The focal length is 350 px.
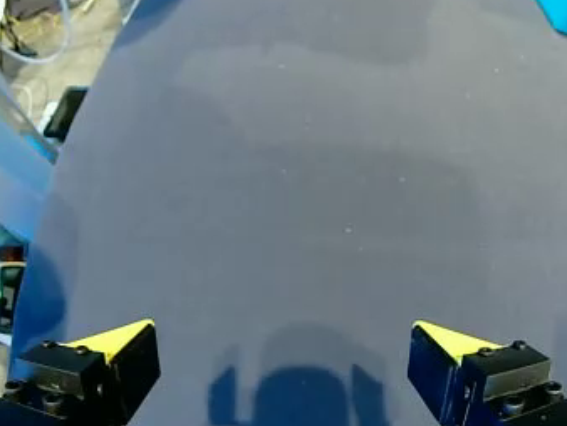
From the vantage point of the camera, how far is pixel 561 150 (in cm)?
28.9

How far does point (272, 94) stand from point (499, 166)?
23.4 cm

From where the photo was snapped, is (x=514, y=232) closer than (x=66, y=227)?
Yes

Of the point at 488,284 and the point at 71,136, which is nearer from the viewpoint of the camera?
the point at 488,284

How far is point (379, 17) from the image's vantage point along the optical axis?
0.38 meters

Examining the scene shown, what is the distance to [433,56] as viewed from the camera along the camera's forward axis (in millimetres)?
346

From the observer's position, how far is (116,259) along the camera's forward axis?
0.28 meters

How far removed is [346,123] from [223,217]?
14.1 cm

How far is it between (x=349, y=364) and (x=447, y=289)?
96 mm

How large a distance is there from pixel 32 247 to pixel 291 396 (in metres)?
0.29

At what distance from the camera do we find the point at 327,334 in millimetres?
250

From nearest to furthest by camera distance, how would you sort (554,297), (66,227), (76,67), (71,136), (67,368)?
(67,368) → (554,297) → (66,227) → (71,136) → (76,67)

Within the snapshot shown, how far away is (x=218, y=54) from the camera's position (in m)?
0.37

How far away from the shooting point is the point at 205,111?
33.8 cm

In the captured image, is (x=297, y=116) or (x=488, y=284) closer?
(x=488, y=284)

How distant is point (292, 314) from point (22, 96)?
206.7cm

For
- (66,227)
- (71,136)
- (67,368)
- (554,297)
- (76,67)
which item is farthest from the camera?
(76,67)

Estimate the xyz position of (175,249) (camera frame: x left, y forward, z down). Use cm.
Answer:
(9.0, 28.5, 3.1)

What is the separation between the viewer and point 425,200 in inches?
11.12

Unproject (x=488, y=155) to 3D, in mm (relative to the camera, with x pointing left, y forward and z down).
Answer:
(-196, 294, -54)

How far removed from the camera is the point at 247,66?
35.7 cm

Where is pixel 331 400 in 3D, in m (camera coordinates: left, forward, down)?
(-0.035, 0.230, 0.137)

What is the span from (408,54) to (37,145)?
0.71 meters
